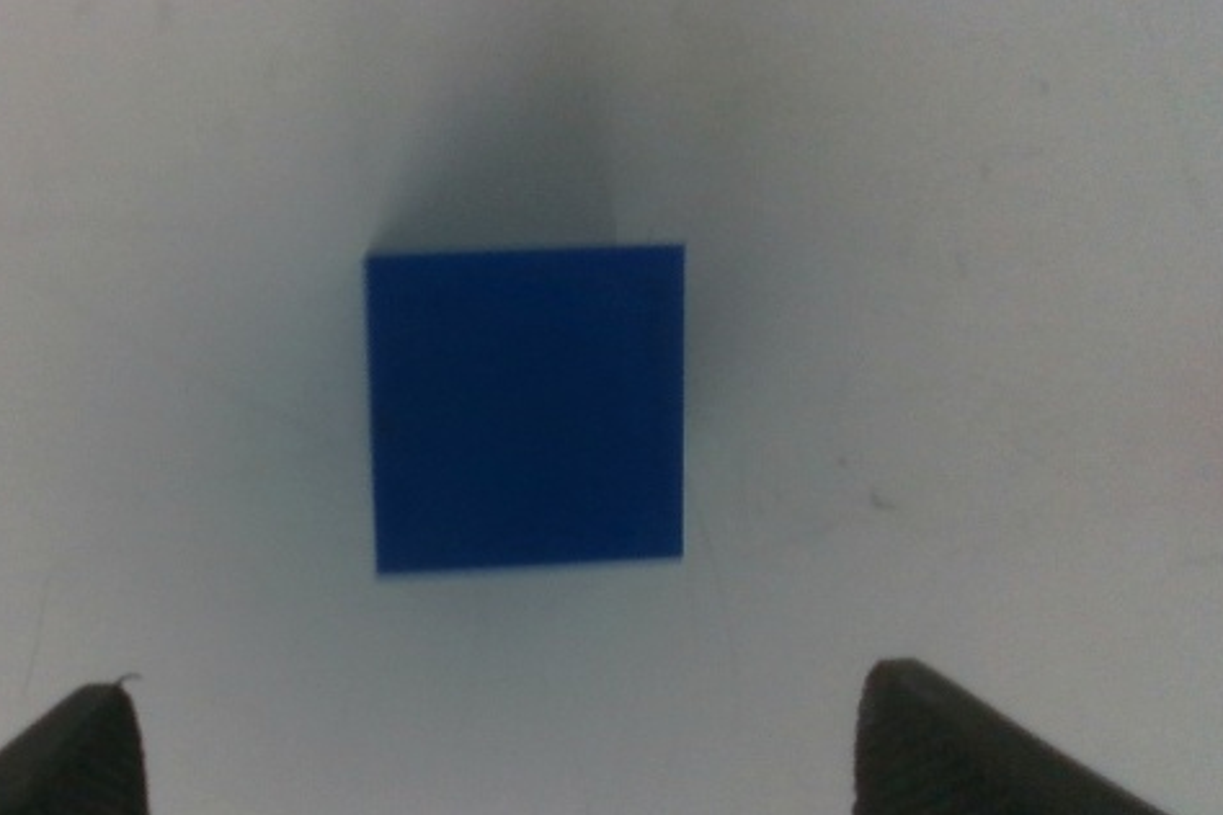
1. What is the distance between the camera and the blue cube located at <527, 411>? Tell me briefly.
The depth of the blue cube located at <527, 411> is 19 centimetres.
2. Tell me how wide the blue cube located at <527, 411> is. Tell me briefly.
The width across the blue cube located at <527, 411> works out to 5 centimetres.
